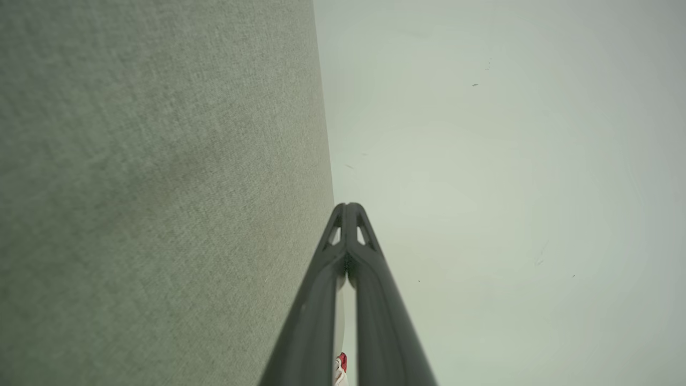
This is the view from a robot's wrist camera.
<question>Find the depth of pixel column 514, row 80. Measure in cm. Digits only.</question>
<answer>41.7</answer>
